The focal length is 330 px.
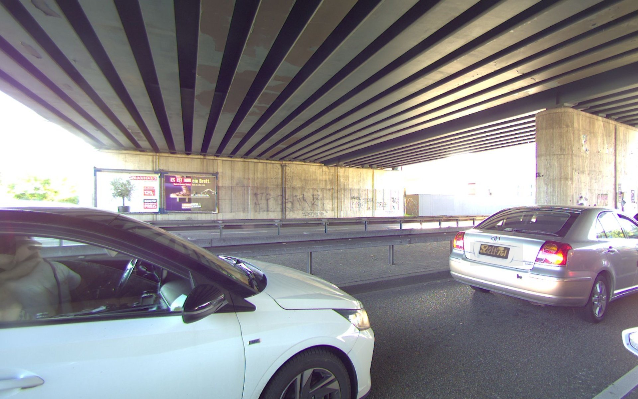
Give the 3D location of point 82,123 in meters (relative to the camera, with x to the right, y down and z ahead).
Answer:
(-11.65, -3.67, 15.94)

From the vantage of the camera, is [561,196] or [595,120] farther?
[595,120]

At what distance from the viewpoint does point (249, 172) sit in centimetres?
2614

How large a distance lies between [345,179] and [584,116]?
19.7 metres

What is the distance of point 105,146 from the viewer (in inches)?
967

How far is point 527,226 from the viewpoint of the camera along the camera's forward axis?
14.2 ft

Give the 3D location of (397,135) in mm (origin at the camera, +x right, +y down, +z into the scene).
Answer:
(5229, -4364, 22368)

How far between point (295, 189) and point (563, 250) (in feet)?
81.7

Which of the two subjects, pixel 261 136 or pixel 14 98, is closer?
pixel 14 98

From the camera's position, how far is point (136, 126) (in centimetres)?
1870

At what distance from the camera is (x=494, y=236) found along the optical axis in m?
4.44

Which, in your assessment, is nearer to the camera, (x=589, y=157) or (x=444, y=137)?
(x=589, y=157)

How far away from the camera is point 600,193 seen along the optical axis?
44.6 ft

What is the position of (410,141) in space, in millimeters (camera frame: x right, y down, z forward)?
(5800, -3781, 21319)

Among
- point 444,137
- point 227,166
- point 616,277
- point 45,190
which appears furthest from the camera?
point 45,190

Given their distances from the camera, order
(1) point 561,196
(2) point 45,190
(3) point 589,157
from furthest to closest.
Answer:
(2) point 45,190, (3) point 589,157, (1) point 561,196

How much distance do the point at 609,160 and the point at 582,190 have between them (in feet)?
9.74

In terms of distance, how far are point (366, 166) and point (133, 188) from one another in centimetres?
2000

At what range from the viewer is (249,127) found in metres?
20.6

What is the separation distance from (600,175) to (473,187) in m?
62.2

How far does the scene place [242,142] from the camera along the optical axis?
938 inches

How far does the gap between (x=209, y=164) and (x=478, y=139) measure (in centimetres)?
1880

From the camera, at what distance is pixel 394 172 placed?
3403cm
